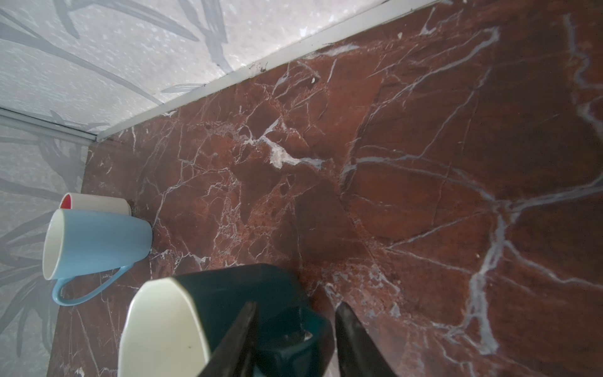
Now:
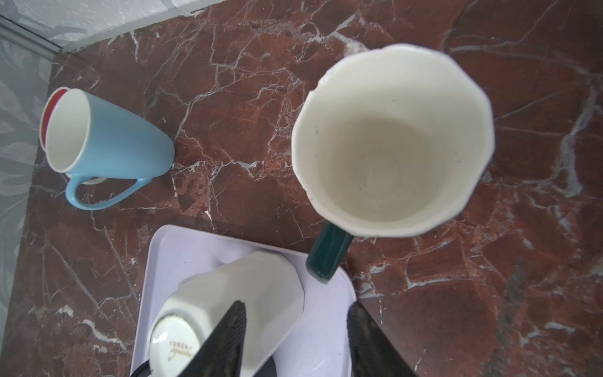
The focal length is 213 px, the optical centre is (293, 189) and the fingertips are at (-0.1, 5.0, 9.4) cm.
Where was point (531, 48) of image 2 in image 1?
[432, 164]
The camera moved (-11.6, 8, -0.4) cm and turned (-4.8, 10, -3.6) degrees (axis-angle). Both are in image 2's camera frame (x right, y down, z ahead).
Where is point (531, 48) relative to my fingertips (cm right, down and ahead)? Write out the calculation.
Same point in image 1: (432, 164)
Lens distortion: small
Corrected for the turn = (432, 164) rotated by (4.8, -10, 3.6) degrees = (387, 156)
Disparity in x = 387 - 531 = -144 px
Pixels from centre = 387 - 293 = 94 px
Depth = (focal length * move right - pixels from centre * move ahead) / disparity = (213 * (-11.6) - 94 * (-0.4)) / (-144) = (-2470.8 - (-37.6)) / (-144) = -2433.2 / (-144) = 16.9 cm
Right of the camera: about 18.9 cm
Down from the camera: about -10.5 cm
From the fingertips = (right, down, depth) - fingertips = (18.9, -10.5, 16.9) - (-0.1, 5.0, 9.4) = (19.0, -15.5, 7.5) cm
If I closed now, would that point be between the fingertips? no
